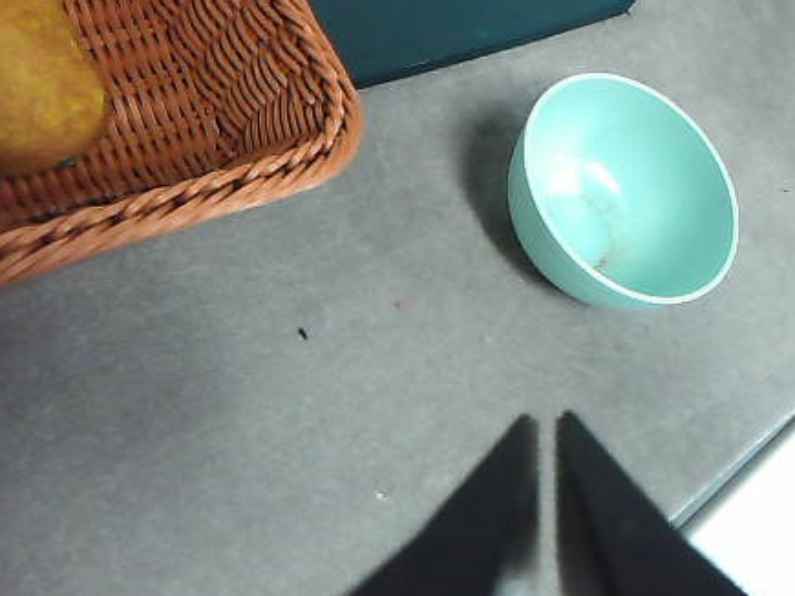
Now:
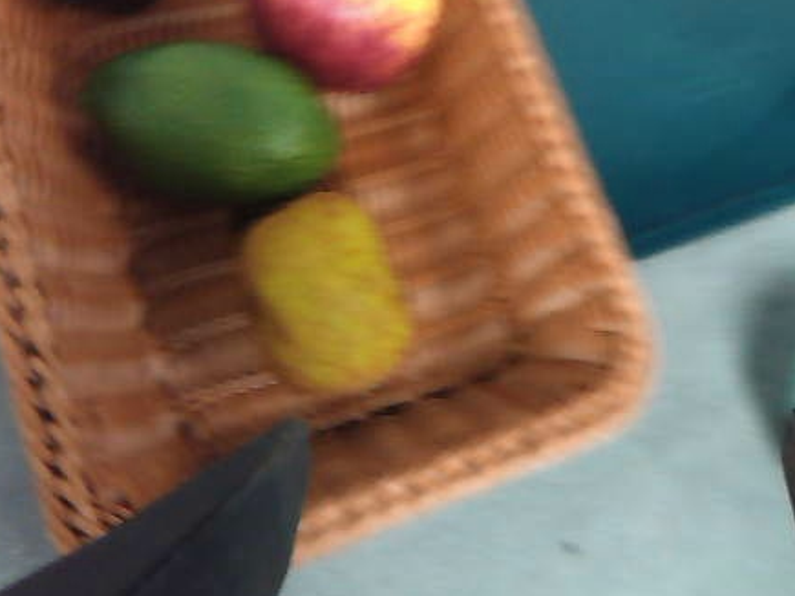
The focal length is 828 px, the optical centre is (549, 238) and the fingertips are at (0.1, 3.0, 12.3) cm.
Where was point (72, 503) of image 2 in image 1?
out of view
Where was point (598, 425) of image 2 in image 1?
[309, 174]
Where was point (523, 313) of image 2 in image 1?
[231, 113]
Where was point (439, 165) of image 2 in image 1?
out of view
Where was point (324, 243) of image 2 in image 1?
[1, 3]
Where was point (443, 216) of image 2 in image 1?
[139, 34]
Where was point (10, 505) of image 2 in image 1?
out of view
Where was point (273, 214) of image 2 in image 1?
out of view
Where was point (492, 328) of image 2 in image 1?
[201, 134]
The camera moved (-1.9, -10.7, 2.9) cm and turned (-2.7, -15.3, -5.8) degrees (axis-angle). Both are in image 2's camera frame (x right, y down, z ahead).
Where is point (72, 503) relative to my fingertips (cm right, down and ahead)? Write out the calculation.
Same point in image 1: out of view, so can't triangulate
Estimated depth: about 23.3 cm
Right of the camera = (x - centre x) * depth / focal length = (72 - 549) * 23.3 / 828 = -13.4 cm
Down from the camera = (y - centre y) * depth / focal length = (503 - 238) * 23.3 / 828 = 7.5 cm
From the fingertips = (right, down, depth) - fingertips = (-13.4, 7.5, 23.3) - (0.1, 3.0, 12.3) = (-13.5, 4.5, 11.0) cm
Between the fingers? no
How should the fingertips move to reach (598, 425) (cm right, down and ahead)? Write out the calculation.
Same point in image 1: (309, 174)
Lens distortion: small
Corrected for the turn = (309, 174) rotated by (2.7, 15.3, 5.8) degrees = (545, 125)
Parallax in y = 125 - 425 = -300 px
Pixels from centre = 125 - 238 = -113 px
Depth = (focal length * move down - pixels from centre * move ahead) / parallax = (828 * (-10.7) - (-113) * 2.9) / (-300) = (-8859.6 - (-327.7)) / (-300) = -8531.9 / (-300) = 28.4 cm
Right of the camera = (x - centre x) * depth / focal length = (598 - 549) * 28.4 / 828 = 1.7 cm
Down from the camera = (y - centre y) * depth / focal length = (425 - 238) * 28.4 / 828 = 6.4 cm
From the fingertips = (right, down, depth) - fingertips = (1.7, 6.4, 28.4) - (0.1, 3.0, 12.3) = (1.6, 3.4, 16.1) cm
Between the fingers? no
